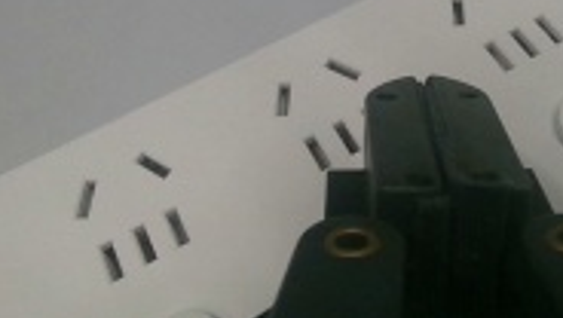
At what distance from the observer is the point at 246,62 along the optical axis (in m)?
0.140

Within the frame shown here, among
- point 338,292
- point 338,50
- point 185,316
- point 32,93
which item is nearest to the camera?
point 338,292

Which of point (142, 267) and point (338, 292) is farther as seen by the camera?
point (142, 267)

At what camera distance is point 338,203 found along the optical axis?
0.288 feet

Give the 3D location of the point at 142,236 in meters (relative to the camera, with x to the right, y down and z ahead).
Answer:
(-0.025, 0.014, 0.129)

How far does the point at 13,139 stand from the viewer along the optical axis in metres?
0.180

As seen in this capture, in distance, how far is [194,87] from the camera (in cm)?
14.0

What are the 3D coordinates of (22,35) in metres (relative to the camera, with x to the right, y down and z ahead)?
(-0.073, -0.036, 0.196)

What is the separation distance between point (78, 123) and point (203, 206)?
0.219 ft

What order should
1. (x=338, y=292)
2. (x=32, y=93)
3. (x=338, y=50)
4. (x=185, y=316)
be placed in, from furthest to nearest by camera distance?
(x=32, y=93) > (x=338, y=50) > (x=185, y=316) > (x=338, y=292)

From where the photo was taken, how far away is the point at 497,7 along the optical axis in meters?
0.136

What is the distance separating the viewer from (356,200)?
0.087 m

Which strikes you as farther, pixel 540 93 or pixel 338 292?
pixel 540 93

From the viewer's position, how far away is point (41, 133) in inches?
7.06

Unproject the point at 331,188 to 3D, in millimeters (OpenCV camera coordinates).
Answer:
(7, 4, 90)

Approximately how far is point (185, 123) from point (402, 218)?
70 mm

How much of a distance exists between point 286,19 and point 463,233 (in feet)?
0.392

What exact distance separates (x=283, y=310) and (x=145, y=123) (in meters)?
0.082

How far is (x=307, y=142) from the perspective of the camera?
130 millimetres

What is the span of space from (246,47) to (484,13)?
0.227ft

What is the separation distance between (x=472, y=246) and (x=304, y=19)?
118 millimetres

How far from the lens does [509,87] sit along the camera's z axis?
12.7 centimetres

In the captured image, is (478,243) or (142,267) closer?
(478,243)
